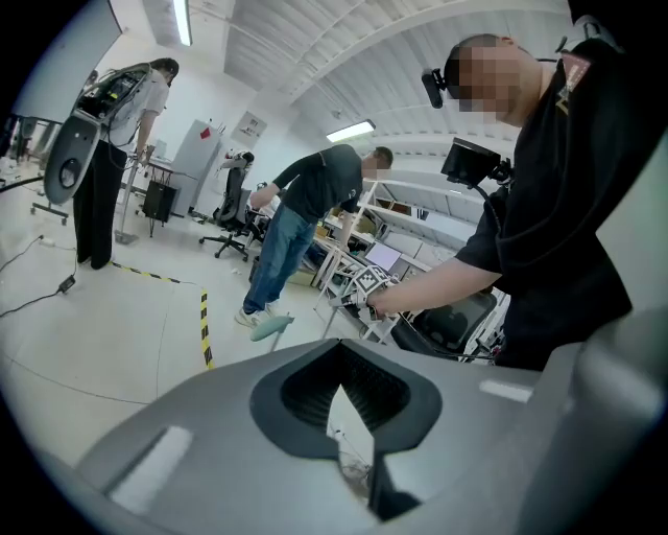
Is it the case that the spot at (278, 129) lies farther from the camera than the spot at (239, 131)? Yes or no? Yes
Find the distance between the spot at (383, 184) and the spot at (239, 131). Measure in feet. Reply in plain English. About 9.6 feet apart.
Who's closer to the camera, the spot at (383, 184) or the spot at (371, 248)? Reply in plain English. The spot at (371, 248) is closer.
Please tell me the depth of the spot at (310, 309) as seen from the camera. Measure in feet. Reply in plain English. It's roughly 5.9 feet from the lens.
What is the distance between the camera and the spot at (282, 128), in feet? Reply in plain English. 8.7 feet from the camera.
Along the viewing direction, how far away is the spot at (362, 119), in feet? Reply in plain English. 7.8 feet or so.
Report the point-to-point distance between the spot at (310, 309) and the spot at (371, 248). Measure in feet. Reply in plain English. approx 3.3 feet
